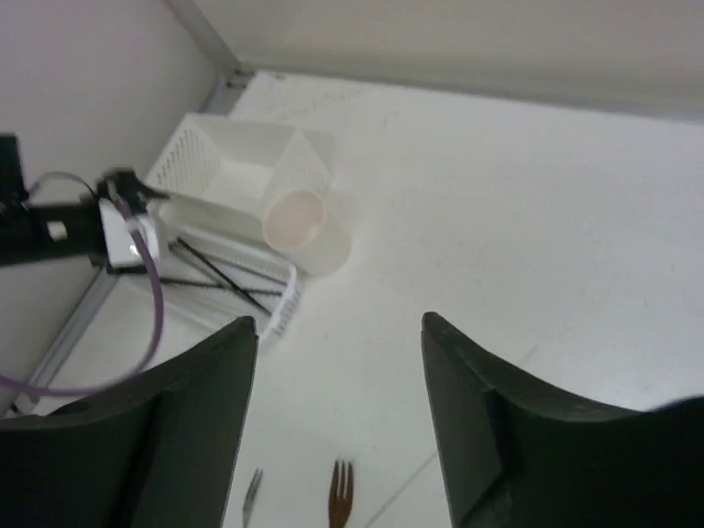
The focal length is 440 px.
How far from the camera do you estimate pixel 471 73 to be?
0.567 metres

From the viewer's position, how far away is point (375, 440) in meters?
0.423

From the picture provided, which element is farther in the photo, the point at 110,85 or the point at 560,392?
the point at 110,85

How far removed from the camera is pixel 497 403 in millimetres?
75

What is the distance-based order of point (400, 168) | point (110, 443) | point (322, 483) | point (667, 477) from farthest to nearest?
point (400, 168)
point (322, 483)
point (110, 443)
point (667, 477)

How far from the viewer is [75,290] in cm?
74.5

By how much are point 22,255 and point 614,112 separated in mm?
622

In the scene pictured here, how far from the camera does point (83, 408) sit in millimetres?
73

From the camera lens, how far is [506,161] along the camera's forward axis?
500 mm

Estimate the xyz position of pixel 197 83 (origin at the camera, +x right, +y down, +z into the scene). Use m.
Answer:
(-0.303, -0.356, 0.835)

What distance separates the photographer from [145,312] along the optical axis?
0.606 meters

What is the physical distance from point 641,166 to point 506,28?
0.210 m

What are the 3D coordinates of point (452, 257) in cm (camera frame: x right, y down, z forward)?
(10.7, -1.0, 47.4)

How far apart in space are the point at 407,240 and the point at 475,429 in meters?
0.423

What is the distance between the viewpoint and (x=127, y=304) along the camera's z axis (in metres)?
0.628

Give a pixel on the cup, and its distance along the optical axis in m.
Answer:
[298,226], 0.515 m

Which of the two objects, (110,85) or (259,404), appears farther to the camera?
(110,85)

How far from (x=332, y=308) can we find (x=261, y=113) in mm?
374
